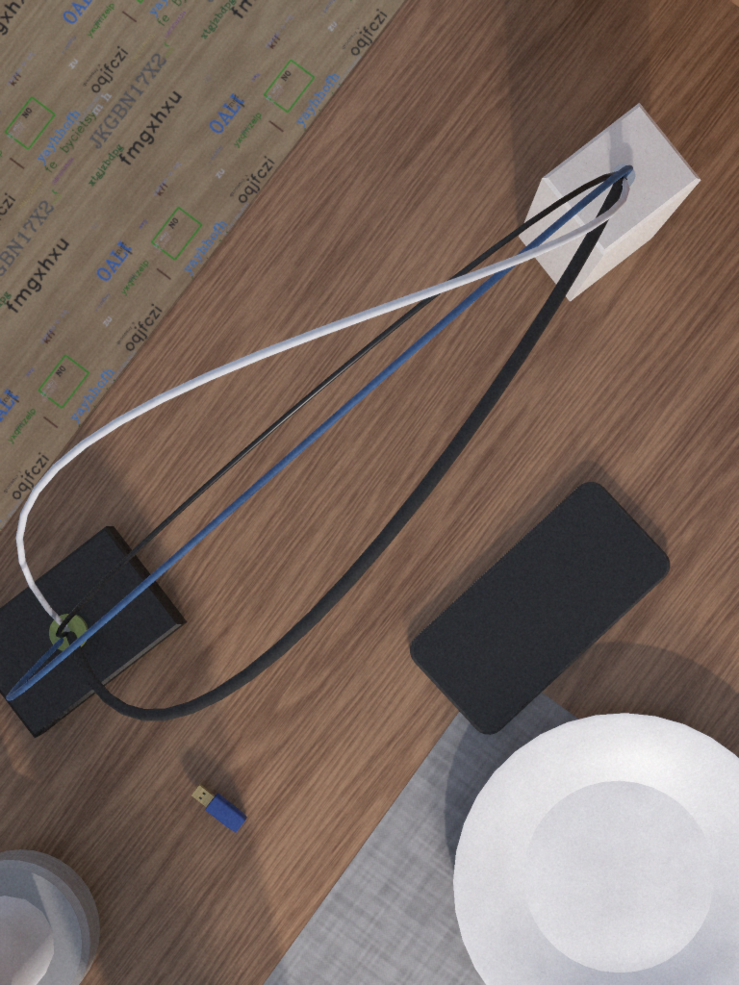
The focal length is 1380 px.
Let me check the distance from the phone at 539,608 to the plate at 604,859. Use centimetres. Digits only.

15.9

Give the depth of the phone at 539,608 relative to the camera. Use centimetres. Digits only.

84.4

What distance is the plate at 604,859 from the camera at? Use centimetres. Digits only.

84.2

